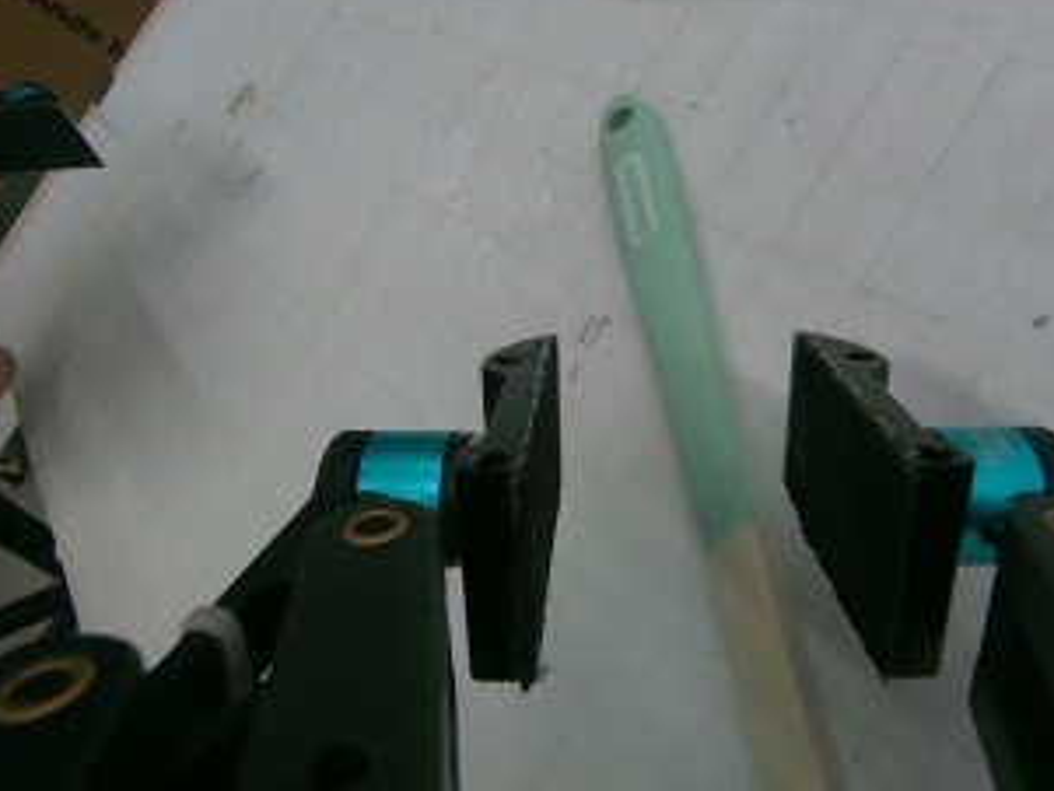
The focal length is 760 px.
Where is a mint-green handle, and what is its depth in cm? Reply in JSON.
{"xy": [646, 201], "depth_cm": 16.4}
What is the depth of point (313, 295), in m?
0.23
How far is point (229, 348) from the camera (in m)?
0.25
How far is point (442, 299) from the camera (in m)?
0.19
